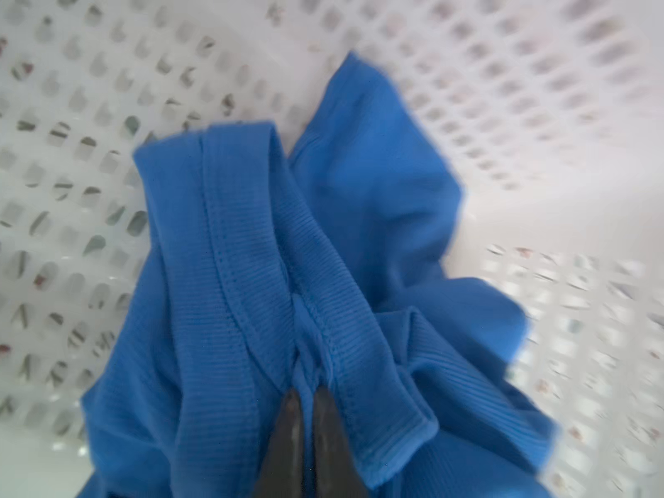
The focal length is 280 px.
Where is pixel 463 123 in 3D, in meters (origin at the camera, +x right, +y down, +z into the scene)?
(0.061, -0.055, 0.134)

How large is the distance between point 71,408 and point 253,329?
90mm

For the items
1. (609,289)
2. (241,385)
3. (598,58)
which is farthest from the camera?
(609,289)

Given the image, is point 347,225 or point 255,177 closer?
point 255,177

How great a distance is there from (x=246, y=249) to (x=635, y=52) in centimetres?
14.3

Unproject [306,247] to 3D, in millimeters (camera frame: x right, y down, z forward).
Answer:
(-10, 0, 106)

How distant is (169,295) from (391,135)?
11.7 centimetres

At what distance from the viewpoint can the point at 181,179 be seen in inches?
3.78

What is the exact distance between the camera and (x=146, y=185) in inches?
3.71

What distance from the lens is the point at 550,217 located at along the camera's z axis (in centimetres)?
14.8

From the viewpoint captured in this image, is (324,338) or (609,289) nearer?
(324,338)

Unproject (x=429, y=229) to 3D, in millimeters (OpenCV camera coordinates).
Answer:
(51, -10, 154)

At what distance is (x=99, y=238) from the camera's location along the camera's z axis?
0.107 m

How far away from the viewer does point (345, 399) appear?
0.089m

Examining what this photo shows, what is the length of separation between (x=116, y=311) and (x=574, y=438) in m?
0.199

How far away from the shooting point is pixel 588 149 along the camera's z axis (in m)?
0.129

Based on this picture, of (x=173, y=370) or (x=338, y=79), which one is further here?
(x=338, y=79)

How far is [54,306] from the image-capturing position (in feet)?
0.335

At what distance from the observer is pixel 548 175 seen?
14.2 cm

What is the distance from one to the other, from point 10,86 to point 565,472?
26.1 cm

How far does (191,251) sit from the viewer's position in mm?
93

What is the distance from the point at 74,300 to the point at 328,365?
104 millimetres

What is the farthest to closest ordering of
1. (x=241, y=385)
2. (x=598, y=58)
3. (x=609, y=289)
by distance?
(x=609, y=289), (x=598, y=58), (x=241, y=385)
